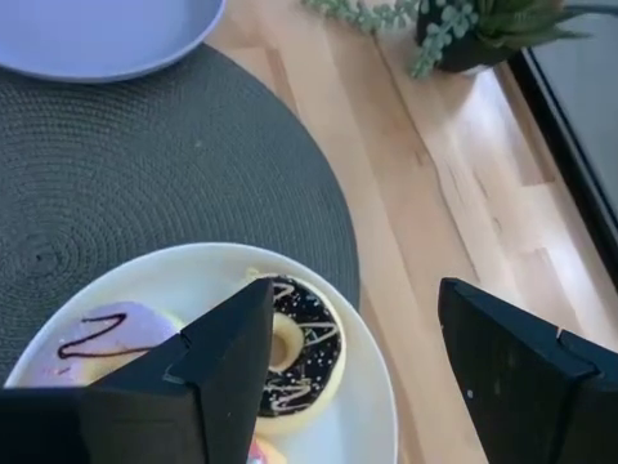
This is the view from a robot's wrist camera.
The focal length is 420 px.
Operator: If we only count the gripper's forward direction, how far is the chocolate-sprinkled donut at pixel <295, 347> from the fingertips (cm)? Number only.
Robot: 8.9
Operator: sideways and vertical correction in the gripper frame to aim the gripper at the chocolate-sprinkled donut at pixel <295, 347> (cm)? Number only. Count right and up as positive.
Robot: (-2.7, -7.8)
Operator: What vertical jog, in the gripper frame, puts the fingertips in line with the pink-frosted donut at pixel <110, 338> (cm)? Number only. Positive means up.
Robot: -5.9
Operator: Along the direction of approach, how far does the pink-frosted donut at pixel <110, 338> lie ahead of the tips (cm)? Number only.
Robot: 6.9
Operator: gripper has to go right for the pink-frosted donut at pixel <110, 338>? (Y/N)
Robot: N
